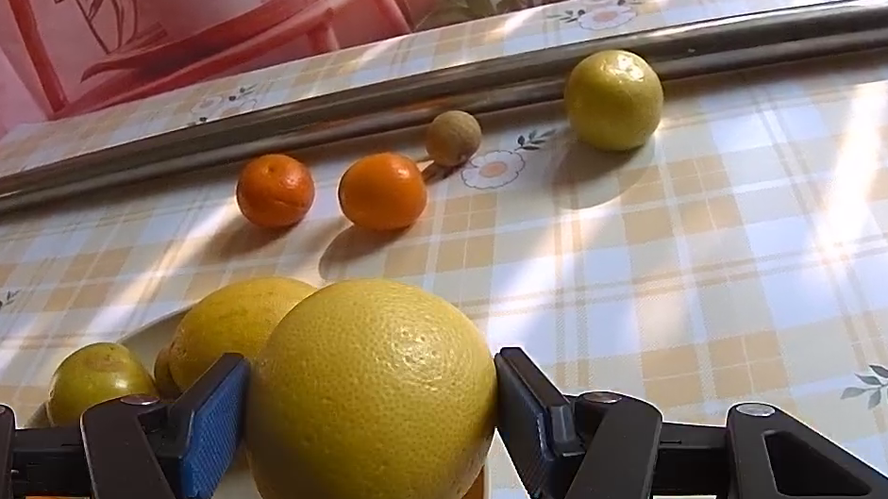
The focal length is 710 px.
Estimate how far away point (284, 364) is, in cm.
12.0
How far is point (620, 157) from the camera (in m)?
0.313
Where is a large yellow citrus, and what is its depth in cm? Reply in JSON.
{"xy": [372, 391], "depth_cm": 11.4}
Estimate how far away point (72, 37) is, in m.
0.693
